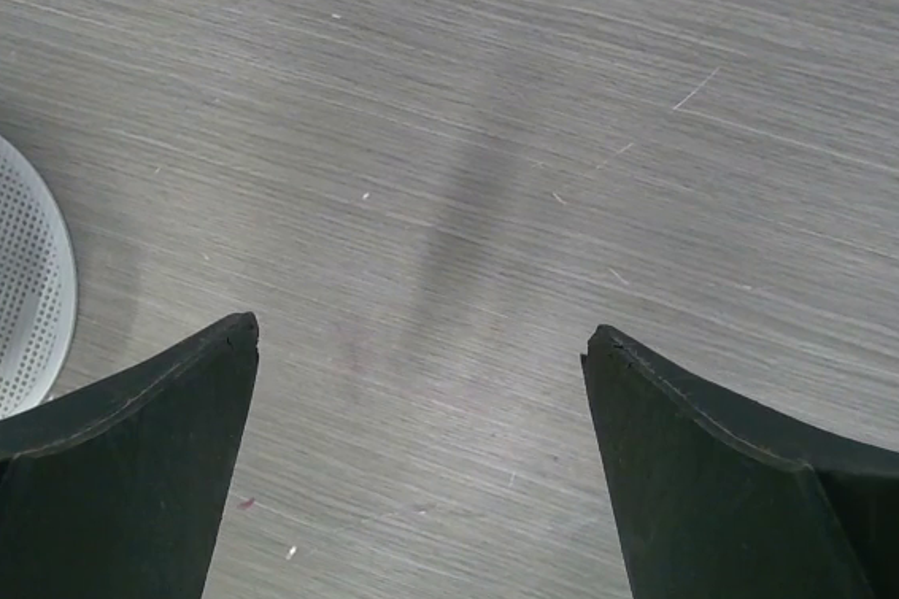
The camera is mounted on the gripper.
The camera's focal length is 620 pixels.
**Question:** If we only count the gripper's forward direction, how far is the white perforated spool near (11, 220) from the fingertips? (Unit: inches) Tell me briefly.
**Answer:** Something like 5.8 in.

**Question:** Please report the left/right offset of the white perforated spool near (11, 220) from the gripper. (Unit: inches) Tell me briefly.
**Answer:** From here, 8.8 in left.

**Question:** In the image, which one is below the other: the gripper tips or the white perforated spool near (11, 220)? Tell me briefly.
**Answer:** In the image, the gripper tips are below the white perforated spool near (11, 220).

